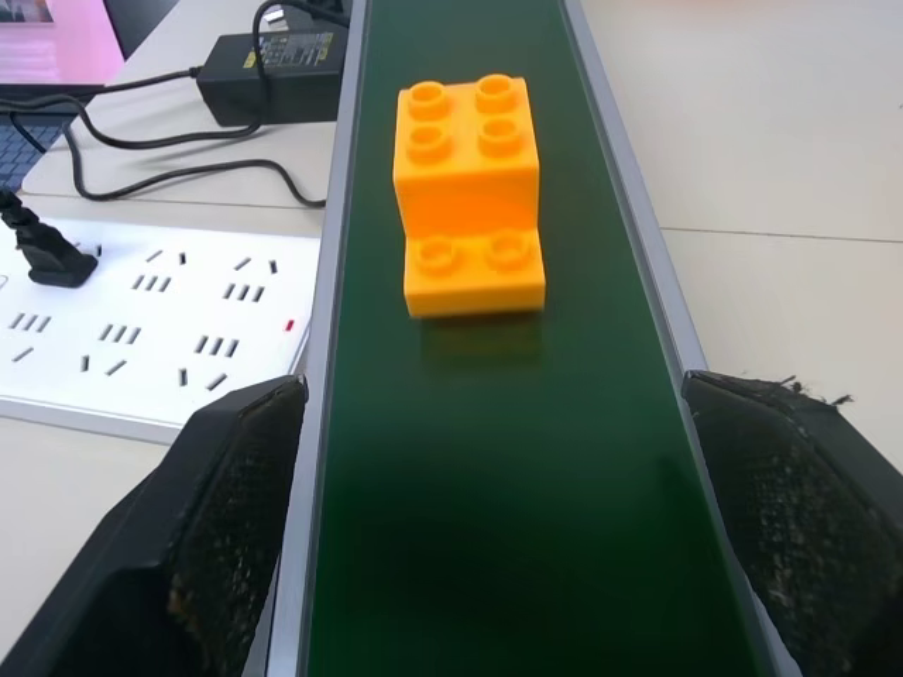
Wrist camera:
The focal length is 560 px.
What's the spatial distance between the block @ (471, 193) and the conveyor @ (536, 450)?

Estimated: 0.059 metres.

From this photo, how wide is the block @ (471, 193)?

Around 0.032 metres, I'd say.

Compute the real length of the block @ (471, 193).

Looks like 0.059 metres.

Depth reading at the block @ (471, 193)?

The camera is 0.127 metres from the block @ (471, 193).

